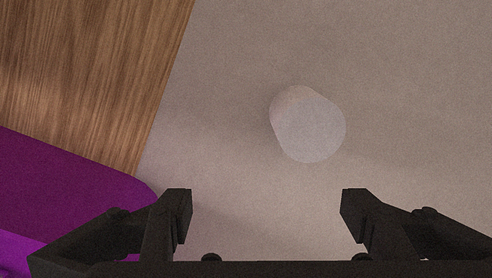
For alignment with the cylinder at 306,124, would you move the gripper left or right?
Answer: It's right for the cylinder at 306,124.
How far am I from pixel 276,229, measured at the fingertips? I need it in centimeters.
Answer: About 10.4 centimeters straight-line.
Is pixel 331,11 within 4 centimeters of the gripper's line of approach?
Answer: no
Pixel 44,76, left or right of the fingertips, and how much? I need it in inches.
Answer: Should be 5.0 inches left.
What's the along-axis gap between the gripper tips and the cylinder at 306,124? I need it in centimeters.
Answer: Something like 3.6 centimeters.
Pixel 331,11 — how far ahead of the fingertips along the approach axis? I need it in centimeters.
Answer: 7.6 centimeters ahead.
